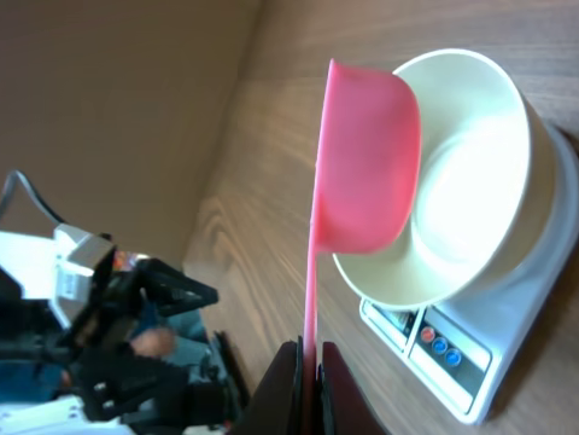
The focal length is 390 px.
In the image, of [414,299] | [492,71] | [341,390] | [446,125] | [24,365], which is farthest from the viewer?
[24,365]

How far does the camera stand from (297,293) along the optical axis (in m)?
0.531

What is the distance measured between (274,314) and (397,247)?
0.305 metres

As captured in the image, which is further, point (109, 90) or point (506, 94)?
point (109, 90)

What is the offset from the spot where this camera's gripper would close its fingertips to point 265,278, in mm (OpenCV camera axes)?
(-41, 61, 525)

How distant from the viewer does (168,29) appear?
853mm

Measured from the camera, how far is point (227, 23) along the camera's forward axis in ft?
2.924

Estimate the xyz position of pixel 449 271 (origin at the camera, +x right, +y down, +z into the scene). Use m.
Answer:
(0.116, 0.039, 0.277)

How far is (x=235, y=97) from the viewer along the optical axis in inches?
36.65

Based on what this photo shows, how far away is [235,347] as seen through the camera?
674 millimetres

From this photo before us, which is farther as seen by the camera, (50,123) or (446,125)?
(50,123)

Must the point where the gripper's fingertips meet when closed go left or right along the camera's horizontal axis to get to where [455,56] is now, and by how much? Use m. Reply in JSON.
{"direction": "right", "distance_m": 0.095}

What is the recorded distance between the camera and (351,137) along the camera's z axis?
116 millimetres

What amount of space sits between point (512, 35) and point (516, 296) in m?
0.214

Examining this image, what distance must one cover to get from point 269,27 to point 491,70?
709 mm

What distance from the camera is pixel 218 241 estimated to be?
0.849 metres

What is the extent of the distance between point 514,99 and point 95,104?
86.9 cm

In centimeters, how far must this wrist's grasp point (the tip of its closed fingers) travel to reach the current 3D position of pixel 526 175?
14.3

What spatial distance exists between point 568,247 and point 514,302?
0.048 metres

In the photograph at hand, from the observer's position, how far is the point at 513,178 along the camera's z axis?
0.810 ft

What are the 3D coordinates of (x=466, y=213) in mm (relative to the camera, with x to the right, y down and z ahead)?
(131, -3, 281)

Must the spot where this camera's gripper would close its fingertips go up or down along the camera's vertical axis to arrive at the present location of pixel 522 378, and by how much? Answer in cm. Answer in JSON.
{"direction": "down", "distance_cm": 7.5}

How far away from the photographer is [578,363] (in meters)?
0.229

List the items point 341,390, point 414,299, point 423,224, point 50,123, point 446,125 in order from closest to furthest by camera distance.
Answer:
point 341,390 < point 414,299 < point 446,125 < point 423,224 < point 50,123

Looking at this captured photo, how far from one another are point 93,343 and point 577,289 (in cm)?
37.2

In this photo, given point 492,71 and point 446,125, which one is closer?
point 492,71

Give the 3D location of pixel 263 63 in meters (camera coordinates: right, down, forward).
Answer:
(-0.052, -0.317, 0.808)
